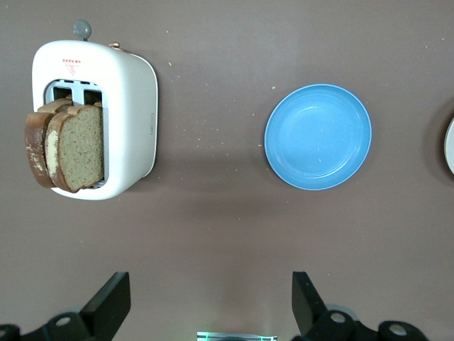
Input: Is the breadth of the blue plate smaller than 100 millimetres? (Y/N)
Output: N.
